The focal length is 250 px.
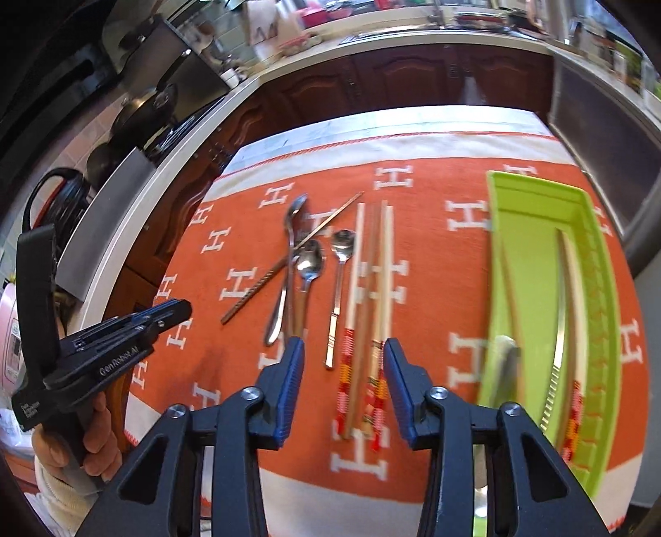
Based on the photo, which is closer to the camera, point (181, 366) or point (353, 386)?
point (353, 386)

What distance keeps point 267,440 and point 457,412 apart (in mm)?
59

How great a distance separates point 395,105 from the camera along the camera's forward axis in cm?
83.9

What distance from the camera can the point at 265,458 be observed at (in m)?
0.193

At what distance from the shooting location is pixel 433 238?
0.256 m

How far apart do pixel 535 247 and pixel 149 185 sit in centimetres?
69.9

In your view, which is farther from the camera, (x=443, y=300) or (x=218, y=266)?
(x=218, y=266)

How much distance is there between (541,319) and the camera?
0.574 feet

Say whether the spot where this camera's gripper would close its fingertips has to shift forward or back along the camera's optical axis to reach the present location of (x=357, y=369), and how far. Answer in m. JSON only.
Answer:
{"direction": "forward", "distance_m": 0.083}

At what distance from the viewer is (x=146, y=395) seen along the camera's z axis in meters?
0.271

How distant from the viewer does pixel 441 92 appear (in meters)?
0.737

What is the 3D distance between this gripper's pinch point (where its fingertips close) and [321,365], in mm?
109

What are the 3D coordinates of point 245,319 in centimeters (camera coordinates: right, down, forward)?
(-11.4, 4.7, 28.1)

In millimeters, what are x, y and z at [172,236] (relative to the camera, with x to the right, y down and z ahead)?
(-404, -104, 500)

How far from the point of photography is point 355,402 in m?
0.198

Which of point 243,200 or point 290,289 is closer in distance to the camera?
point 290,289

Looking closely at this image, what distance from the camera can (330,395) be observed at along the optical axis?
210 millimetres

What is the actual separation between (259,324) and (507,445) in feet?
0.862

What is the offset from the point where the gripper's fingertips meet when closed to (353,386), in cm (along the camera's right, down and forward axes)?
(0.8, 5.5, 7.6)

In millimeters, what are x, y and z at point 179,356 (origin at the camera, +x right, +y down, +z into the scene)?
(-223, 105, 283)

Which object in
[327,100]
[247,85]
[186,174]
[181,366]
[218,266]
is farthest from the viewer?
[327,100]

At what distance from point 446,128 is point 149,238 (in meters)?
0.630

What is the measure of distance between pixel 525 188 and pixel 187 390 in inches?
18.17

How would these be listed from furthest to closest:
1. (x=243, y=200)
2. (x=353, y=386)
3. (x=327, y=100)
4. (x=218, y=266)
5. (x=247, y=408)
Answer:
(x=327, y=100), (x=243, y=200), (x=218, y=266), (x=353, y=386), (x=247, y=408)

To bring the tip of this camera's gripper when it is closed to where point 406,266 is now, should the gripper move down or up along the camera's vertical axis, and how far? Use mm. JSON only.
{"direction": "up", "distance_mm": 50}

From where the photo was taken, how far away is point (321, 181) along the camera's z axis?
0.367m

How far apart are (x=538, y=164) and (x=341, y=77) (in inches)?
33.81
